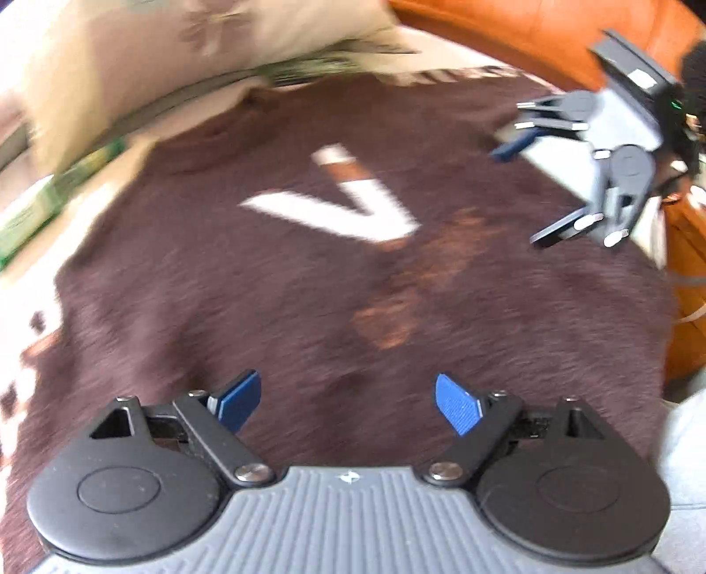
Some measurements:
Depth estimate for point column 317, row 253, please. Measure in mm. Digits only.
222
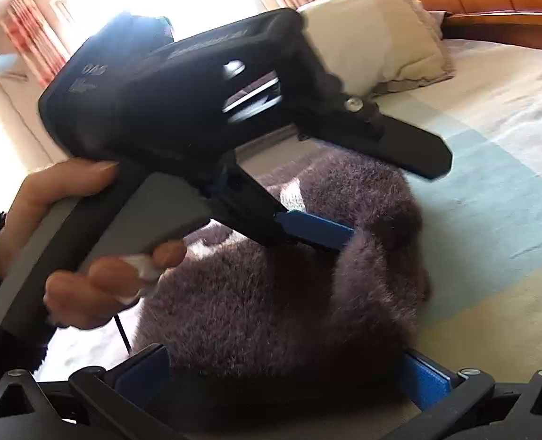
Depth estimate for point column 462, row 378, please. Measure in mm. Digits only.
80
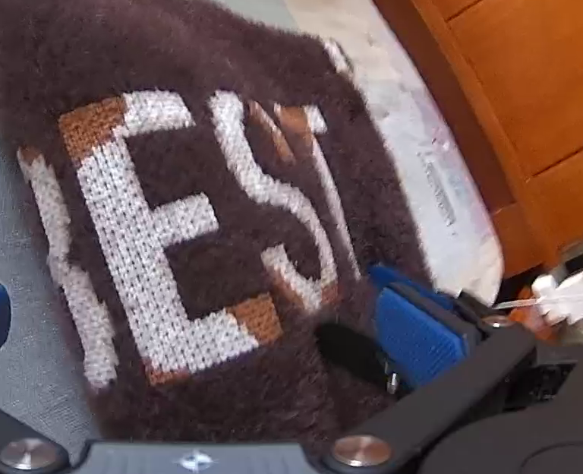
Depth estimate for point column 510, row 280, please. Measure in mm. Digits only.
798
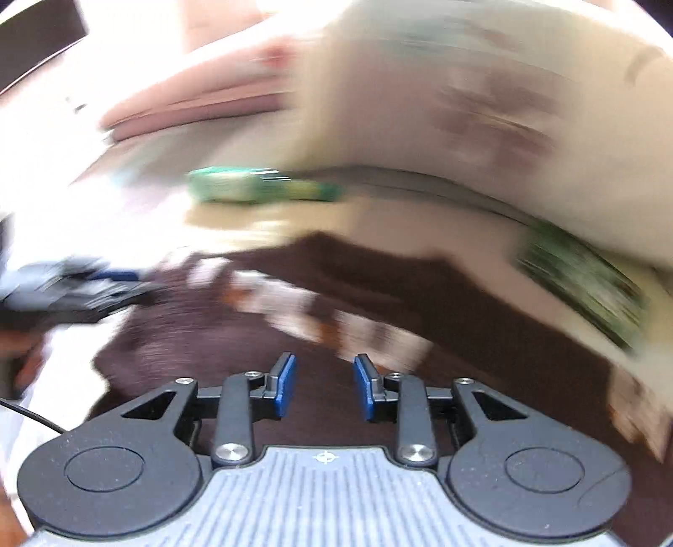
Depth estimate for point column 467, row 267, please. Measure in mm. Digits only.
257
